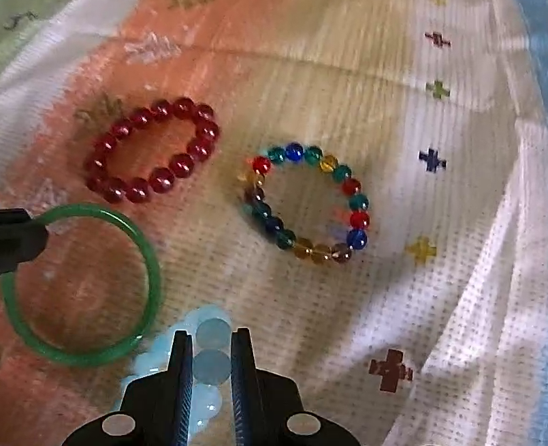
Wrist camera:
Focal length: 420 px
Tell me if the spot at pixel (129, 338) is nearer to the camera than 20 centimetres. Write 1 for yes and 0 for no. 1
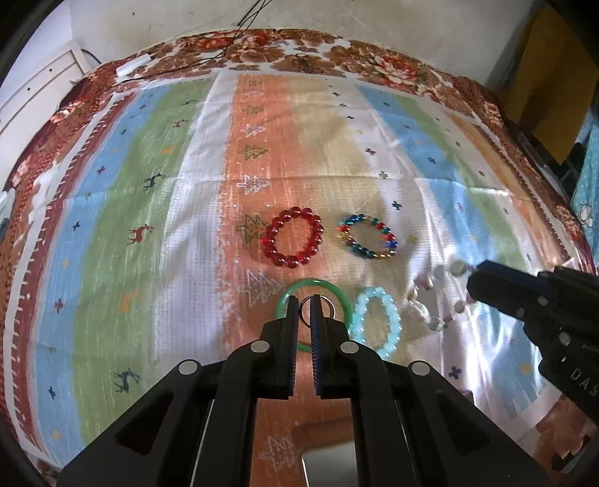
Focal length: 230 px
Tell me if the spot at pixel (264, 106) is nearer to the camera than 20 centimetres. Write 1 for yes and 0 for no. 0
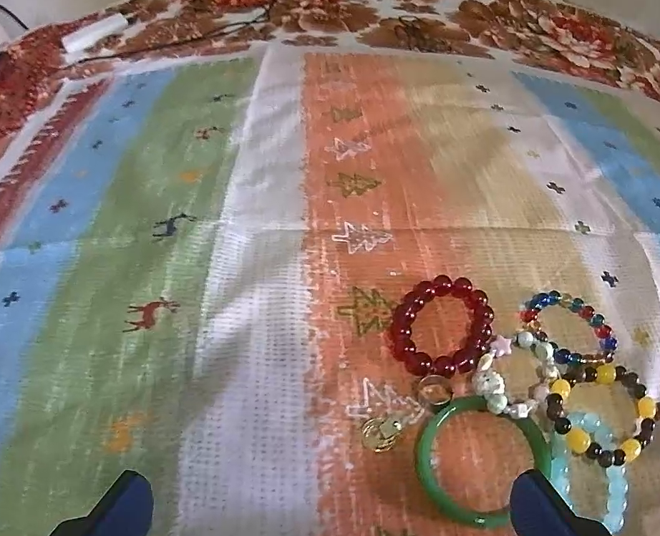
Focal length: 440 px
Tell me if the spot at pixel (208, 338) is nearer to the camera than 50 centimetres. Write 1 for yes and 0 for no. 1
